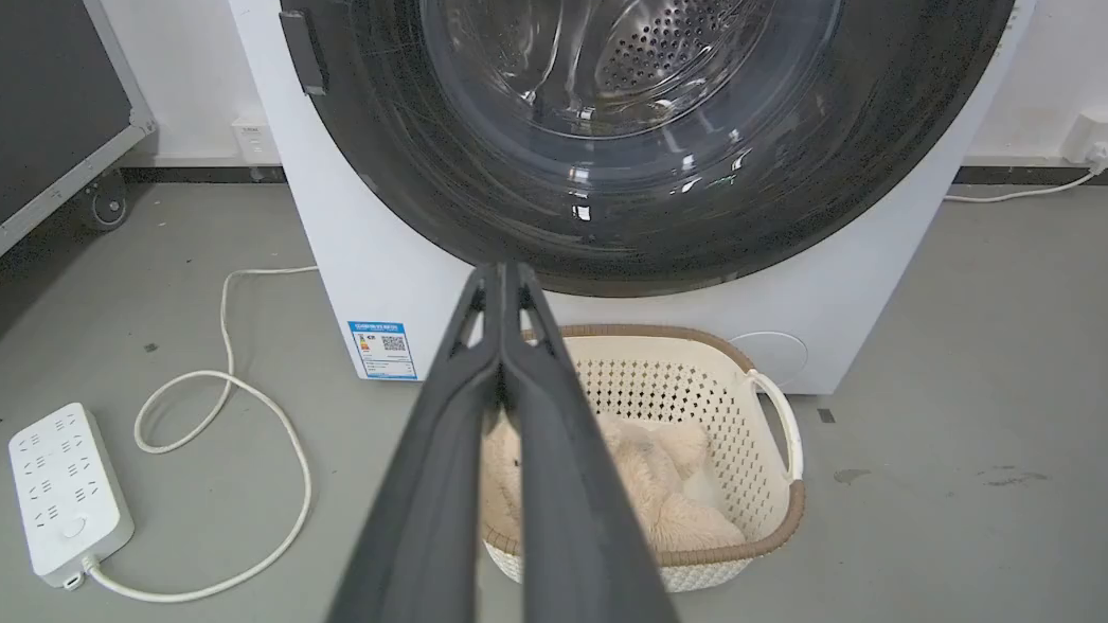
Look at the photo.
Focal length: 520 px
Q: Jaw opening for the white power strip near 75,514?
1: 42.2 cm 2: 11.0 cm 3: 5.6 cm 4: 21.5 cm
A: 2
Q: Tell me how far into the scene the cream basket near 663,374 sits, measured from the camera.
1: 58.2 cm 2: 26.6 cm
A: 1
